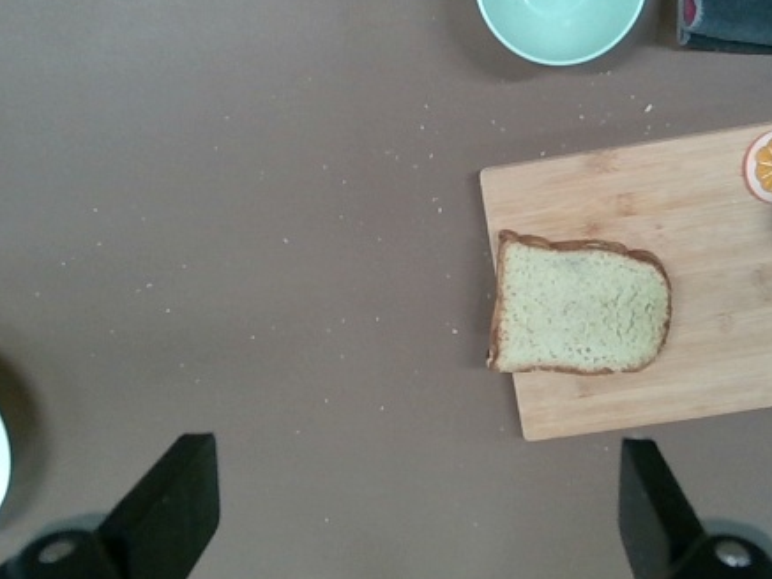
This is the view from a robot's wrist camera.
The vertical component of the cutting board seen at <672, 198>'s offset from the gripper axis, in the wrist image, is 2.2 cm up.
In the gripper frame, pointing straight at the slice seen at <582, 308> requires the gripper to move down.
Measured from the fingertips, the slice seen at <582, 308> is 39.4 cm away.
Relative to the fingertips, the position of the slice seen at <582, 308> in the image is higher.
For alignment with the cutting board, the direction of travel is right.
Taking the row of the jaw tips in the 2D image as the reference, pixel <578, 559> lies below it.
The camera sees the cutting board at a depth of 54.1 cm.
